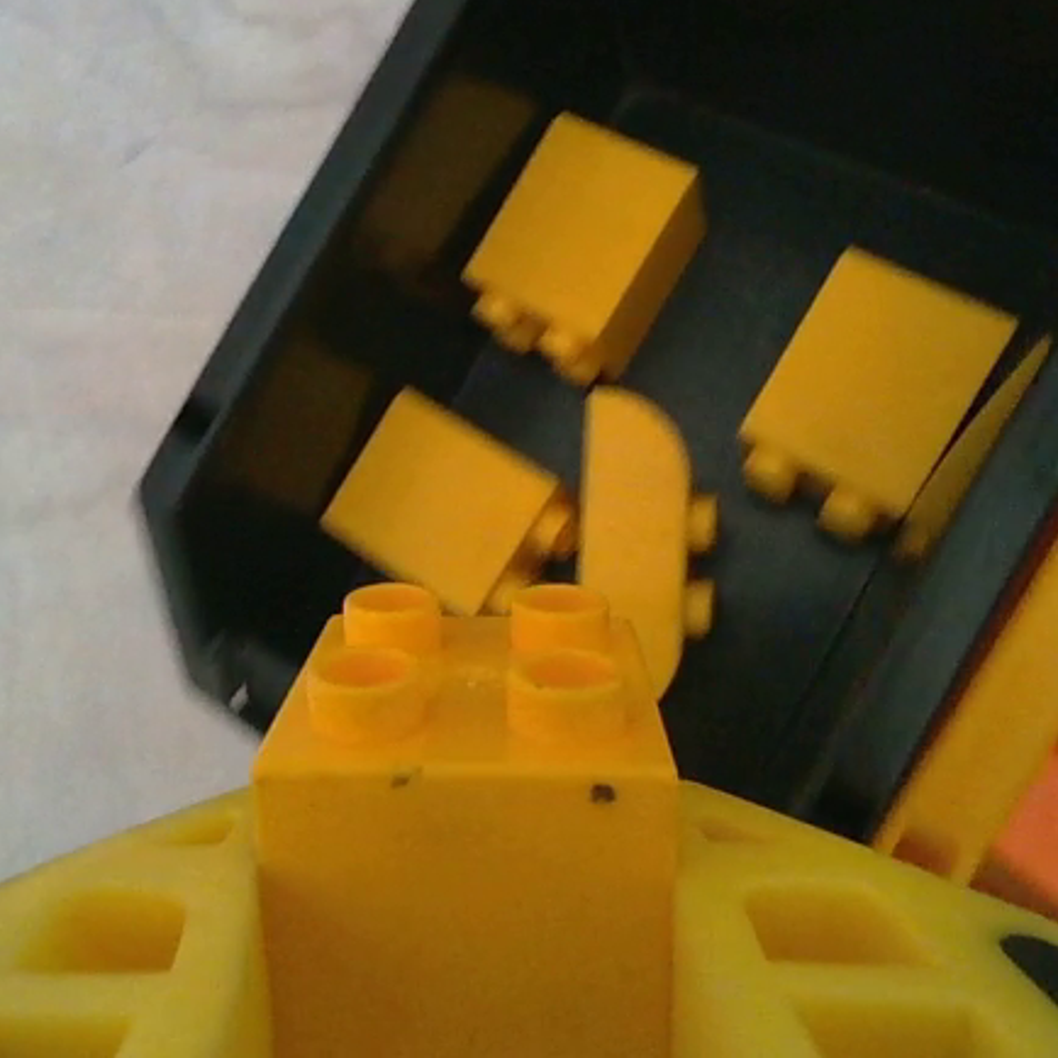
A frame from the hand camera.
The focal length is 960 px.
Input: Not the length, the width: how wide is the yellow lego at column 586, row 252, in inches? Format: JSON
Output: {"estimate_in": 1.6}
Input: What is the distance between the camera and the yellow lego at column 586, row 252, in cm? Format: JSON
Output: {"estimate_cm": 18.8}
